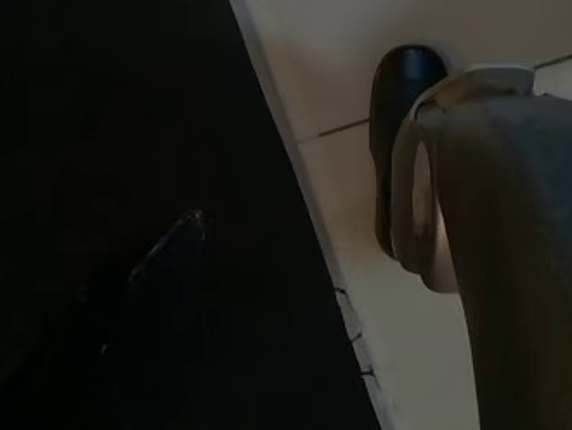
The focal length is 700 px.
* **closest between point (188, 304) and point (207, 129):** Point (188, 304).
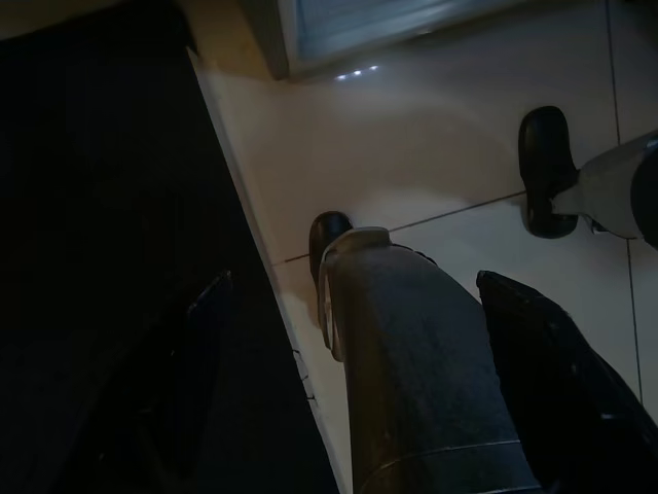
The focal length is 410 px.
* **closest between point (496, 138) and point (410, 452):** Point (410, 452).
